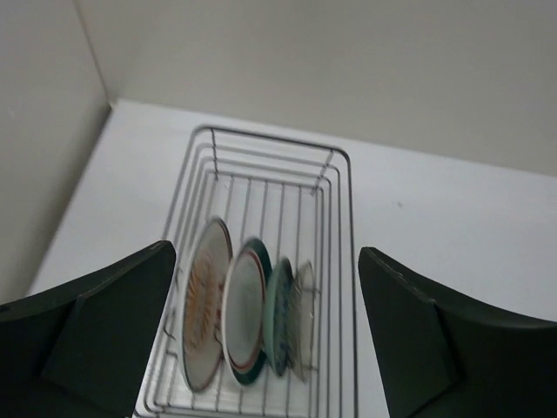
<question>In the actual world, the point at (202, 314) is how far from the surface at (231, 205)?</question>
<answer>256 millimetres.</answer>
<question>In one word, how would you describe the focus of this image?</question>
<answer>Blurry</answer>
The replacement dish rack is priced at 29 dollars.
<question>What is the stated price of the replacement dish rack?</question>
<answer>The stated price is 29 dollars.</answer>
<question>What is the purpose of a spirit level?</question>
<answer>A spirit level is used to check whether a surface is horizontal or vertical.</answer>
<question>What's the camera depth reading for the point at (202, 314)?</question>
<answer>367 millimetres.</answer>
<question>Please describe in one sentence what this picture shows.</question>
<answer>A wire dish rack containing several upright dishes stands on a white surface, with two dark gripper fingers visible in the foreground.</answer>
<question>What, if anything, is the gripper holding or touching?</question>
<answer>The gripper does not appear to be holding anything.</answer>
